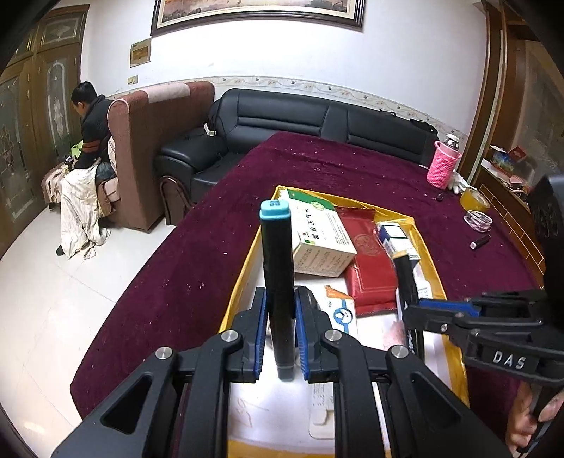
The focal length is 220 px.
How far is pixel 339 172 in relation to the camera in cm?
48.5

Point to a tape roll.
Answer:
[474, 201]

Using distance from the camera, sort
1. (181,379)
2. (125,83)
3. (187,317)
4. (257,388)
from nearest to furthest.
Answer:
1. (181,379)
2. (257,388)
3. (187,317)
4. (125,83)

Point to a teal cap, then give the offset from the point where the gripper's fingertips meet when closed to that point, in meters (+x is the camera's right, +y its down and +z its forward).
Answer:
[275, 209], offset (-0.002, -0.046, -0.040)

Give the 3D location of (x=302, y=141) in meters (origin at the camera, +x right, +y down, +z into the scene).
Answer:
(0.069, -0.305, 0.642)

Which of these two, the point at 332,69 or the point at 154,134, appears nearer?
the point at 154,134

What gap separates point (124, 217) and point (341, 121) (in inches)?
65.15

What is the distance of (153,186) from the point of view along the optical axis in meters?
1.191

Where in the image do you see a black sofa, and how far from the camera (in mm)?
(317, 120), 1339 mm

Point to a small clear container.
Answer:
(478, 220)

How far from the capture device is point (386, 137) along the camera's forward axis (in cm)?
132.5

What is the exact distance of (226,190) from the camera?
14.06 inches

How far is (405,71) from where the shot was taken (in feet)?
3.662

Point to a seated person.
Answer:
[90, 130]

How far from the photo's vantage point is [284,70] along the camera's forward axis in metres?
1.332

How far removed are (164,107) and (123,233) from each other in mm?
906

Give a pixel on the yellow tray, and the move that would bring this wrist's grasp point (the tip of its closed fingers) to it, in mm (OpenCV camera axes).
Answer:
(243,268), offset (-32, -8, 54)

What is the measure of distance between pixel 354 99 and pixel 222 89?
109.7 centimetres

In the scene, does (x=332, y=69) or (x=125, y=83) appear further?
(x=125, y=83)

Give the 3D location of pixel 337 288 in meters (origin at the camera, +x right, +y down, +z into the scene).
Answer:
(0.062, 0.056, 0.230)

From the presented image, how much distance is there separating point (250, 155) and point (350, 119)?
3.858ft

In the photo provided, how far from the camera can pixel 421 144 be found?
1.295 metres

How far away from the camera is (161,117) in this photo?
101.3 centimetres
